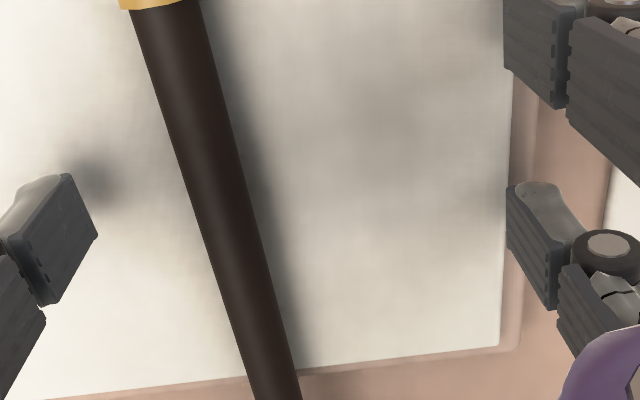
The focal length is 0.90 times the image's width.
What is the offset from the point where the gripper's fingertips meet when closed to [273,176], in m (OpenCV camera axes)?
(-0.006, -0.002, 0.019)

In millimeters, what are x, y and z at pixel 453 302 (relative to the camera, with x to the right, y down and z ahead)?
(45, 34, 193)

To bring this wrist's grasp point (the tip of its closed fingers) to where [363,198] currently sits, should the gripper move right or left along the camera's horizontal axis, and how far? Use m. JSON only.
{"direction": "right", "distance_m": 0.020}

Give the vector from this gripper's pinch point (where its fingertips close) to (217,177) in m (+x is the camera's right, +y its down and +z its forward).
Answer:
(-0.018, -0.001, 0.000)

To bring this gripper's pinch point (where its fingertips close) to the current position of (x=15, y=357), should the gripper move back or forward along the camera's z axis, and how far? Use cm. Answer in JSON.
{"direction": "back", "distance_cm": 3.0}

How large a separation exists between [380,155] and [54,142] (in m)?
0.090

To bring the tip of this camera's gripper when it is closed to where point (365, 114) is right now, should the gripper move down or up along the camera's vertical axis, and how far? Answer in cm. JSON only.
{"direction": "up", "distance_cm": 1.8}

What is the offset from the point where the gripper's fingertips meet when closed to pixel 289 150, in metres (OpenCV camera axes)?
(-0.001, -0.009, 0.016)

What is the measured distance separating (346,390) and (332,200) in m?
0.104

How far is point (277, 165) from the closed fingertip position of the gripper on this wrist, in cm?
1.9

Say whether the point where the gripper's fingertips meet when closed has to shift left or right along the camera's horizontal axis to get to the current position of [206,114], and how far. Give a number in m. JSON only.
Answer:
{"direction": "left", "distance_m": 0.020}

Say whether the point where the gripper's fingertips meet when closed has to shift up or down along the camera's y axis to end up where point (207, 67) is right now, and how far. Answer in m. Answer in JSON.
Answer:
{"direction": "up", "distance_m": 0.026}

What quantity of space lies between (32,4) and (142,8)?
0.036m

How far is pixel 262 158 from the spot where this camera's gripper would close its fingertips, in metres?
0.020

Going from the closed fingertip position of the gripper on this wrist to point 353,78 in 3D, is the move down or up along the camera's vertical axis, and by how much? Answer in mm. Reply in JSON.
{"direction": "up", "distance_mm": 27}

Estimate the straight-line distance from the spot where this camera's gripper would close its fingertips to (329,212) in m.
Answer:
0.030

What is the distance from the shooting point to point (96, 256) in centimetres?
17.8

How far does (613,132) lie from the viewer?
93 millimetres

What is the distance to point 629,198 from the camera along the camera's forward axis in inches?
7.56

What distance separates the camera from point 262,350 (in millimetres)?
178
